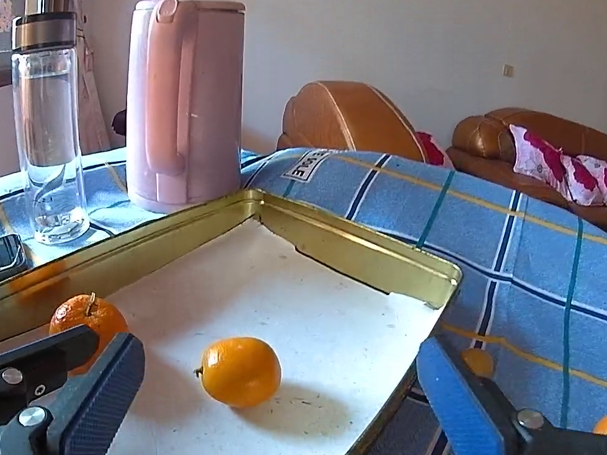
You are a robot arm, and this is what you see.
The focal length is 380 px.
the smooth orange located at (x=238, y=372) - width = 42 millimetres
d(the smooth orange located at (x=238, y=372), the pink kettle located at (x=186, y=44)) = 267 millimetres
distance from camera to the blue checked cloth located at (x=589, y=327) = 240 millimetres
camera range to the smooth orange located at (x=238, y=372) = 167 millimetres
